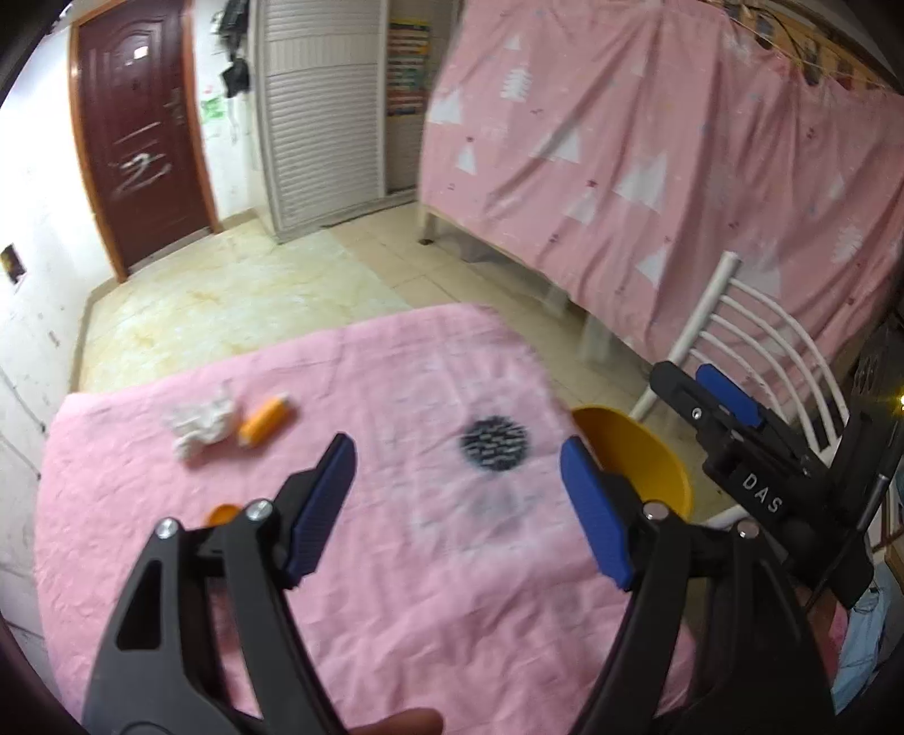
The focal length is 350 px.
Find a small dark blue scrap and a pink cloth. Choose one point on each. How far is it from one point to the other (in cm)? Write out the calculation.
Small dark blue scrap: pixel (494, 442), depth: about 26.9 cm
Pink cloth: pixel (459, 593), depth: about 18.1 cm
Difference in the image plane: about 8.4 cm
Depth difference = 26.9 - 18.1 = 8.8 cm
Total distance = sqrt(difference in the image plane^2 + depth difference^2) = sqrt(8.4^2 + 8.8^2) = 12.2 cm
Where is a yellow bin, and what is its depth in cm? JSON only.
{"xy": [626, 448], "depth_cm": 44.5}
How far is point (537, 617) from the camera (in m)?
0.175
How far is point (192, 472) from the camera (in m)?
0.212
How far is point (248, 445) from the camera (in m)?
0.232
